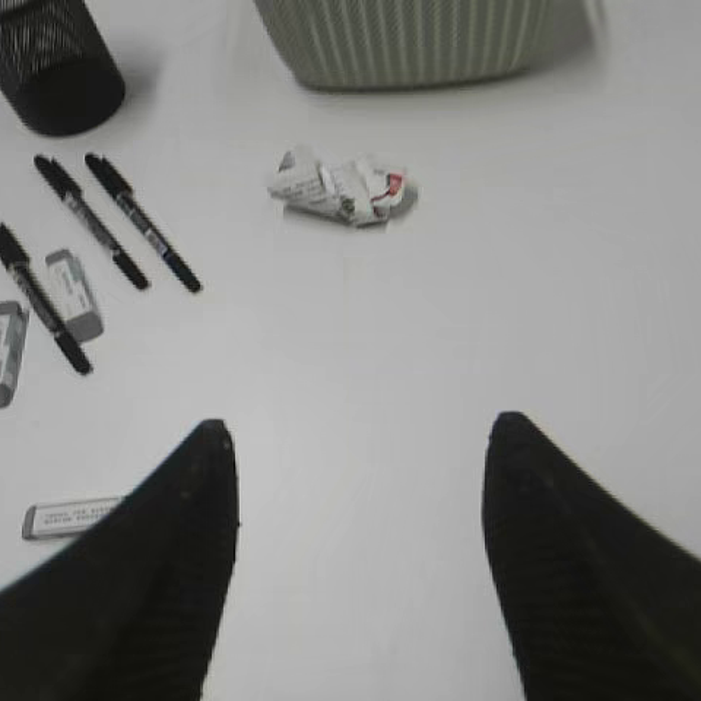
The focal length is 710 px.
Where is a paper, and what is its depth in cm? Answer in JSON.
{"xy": [338, 187], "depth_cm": 41.0}
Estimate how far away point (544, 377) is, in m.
0.356
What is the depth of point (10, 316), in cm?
39.6
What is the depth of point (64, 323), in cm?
39.2
